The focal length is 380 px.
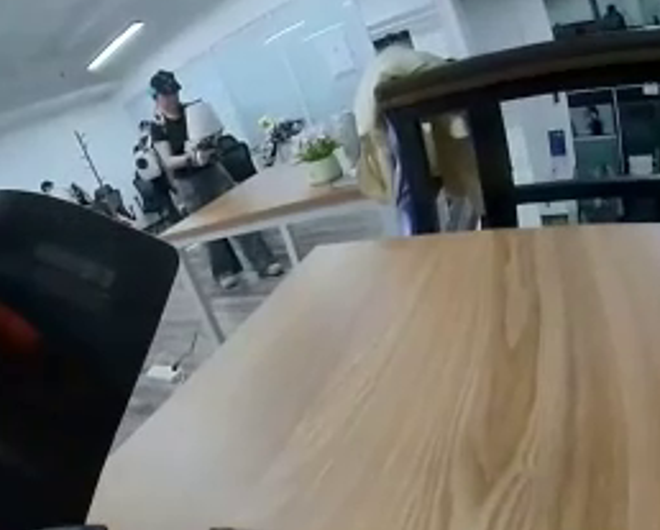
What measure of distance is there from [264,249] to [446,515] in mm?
2507

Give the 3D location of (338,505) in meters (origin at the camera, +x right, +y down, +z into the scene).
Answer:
(0.019, 0.180, 0.272)

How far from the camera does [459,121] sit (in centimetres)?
75.1

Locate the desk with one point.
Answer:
(556,390)

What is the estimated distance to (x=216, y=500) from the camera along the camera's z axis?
28.4cm

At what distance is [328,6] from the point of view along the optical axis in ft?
14.61

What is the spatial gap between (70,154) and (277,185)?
4828 mm

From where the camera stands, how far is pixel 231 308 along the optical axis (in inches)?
99.12

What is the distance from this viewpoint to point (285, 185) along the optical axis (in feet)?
5.10

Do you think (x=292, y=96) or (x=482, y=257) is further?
(x=292, y=96)

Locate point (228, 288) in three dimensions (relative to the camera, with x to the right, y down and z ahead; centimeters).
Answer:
(-74.2, 16.3, 286.4)

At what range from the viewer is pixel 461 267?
1.937 ft

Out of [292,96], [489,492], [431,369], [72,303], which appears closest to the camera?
[72,303]

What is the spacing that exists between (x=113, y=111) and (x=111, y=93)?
1.007 feet

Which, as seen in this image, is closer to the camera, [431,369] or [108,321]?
[108,321]

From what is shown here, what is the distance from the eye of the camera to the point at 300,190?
4.590ft

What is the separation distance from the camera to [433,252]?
26.09 inches

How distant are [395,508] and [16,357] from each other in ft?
0.90
